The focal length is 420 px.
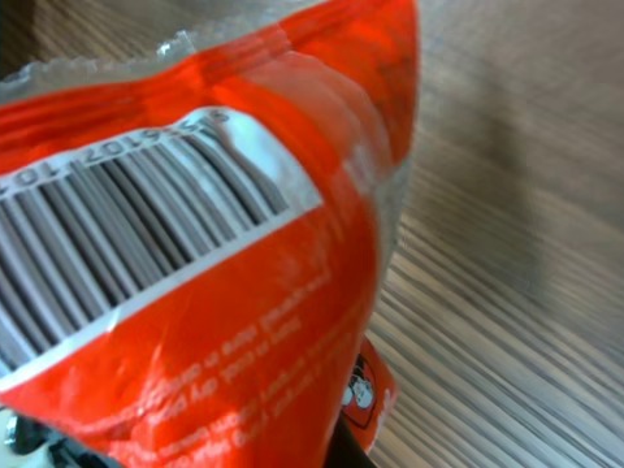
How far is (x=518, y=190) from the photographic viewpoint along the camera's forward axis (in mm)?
158

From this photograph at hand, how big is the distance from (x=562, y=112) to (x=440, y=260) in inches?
2.64

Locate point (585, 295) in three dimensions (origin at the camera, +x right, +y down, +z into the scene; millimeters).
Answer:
(99, 23, 161)

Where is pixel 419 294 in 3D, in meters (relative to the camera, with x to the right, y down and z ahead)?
(0.045, 0.026, 0.184)

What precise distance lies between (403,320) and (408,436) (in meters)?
0.063

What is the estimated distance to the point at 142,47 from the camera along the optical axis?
0.194 metres

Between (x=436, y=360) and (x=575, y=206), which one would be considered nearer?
(x=575, y=206)

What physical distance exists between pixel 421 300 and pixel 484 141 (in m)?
0.069

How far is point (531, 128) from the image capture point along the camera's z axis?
151mm

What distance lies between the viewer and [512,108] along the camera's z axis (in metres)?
0.151

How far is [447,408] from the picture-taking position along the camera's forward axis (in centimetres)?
19.5

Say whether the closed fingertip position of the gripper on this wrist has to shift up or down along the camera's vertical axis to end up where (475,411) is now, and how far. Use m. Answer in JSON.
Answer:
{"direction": "down", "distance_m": 0.044}

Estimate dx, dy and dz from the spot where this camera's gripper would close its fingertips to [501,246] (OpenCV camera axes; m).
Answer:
(0.080, -0.029, 0.072)

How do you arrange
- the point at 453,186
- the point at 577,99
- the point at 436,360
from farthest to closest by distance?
the point at 436,360, the point at 453,186, the point at 577,99

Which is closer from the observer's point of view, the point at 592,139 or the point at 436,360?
the point at 592,139

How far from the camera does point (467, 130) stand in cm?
15.8

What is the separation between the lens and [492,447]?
0.194 m

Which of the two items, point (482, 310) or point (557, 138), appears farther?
point (482, 310)

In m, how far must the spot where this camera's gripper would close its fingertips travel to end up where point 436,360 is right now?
0.116

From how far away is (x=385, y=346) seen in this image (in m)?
0.197

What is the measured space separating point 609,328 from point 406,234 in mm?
79

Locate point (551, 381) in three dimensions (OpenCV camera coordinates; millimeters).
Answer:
(95, 59, 175)

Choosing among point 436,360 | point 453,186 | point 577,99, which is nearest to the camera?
point 577,99

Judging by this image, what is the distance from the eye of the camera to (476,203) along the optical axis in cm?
16.5

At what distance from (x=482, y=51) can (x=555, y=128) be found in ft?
0.117
